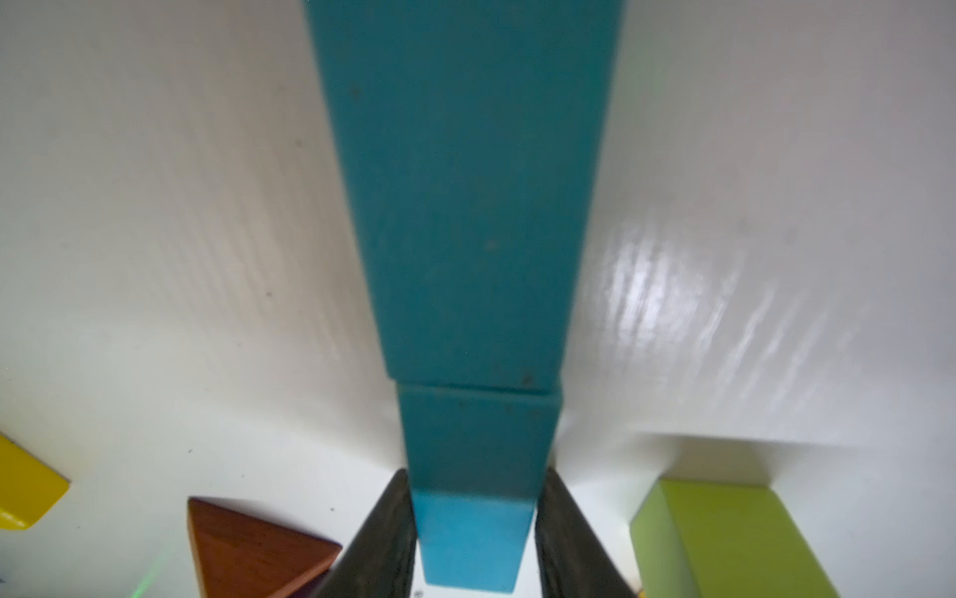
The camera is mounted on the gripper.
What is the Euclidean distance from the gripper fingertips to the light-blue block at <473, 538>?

Around 1.2cm to the light-blue block at <473, 538>.

